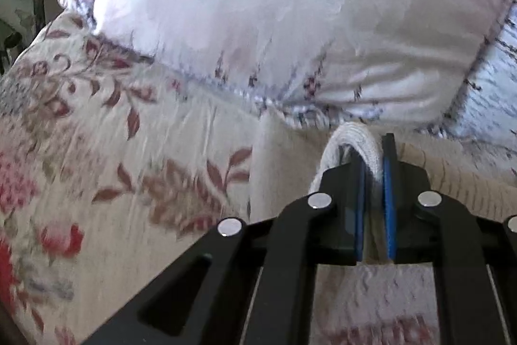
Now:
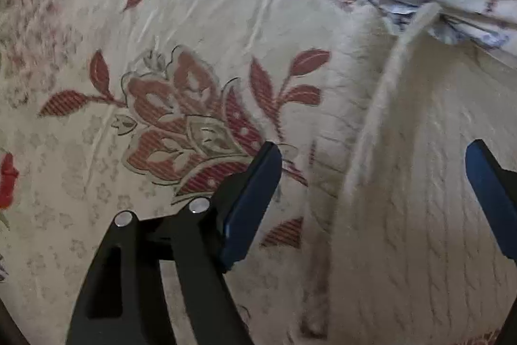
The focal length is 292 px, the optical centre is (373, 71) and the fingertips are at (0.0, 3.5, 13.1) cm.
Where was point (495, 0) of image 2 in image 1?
[360, 88]
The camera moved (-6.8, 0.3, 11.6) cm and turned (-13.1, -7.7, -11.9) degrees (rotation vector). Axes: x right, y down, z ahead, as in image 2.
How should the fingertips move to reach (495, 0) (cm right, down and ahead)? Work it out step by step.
Same point in image 1: (360, 88)
Lens distortion: too large to triangulate
Estimated depth ≈ 22.5 cm
Right of the camera ≈ 10.2 cm
Down from the camera ≈ -6.0 cm
From the fingertips = (right, down, depth) − fingertips = (10.2, -6.0, 22.5) − (0.0, 3.5, 13.1) = (10.2, -9.5, 9.4) cm
Between the fingers? no
